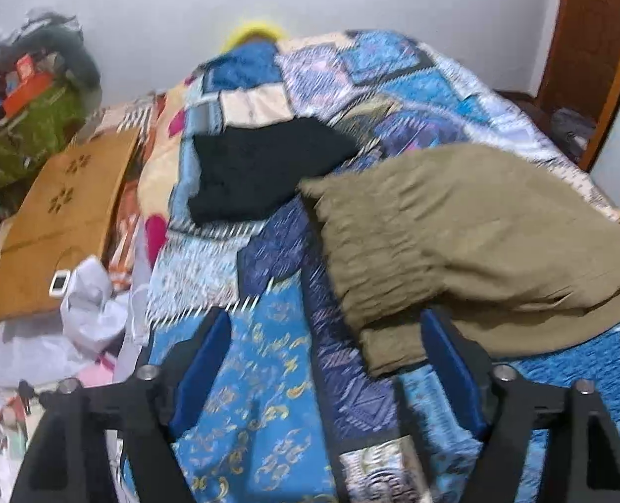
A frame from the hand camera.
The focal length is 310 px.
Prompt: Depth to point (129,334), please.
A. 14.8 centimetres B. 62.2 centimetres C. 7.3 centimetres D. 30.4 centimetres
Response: D

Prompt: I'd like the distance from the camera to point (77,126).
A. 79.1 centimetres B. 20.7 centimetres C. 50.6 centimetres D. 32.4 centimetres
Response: A

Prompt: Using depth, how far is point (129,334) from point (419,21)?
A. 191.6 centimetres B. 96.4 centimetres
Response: A

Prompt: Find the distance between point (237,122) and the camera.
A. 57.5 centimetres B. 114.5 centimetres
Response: A

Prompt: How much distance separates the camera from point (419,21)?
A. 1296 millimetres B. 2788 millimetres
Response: A

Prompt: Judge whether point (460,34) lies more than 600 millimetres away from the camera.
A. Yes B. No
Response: A

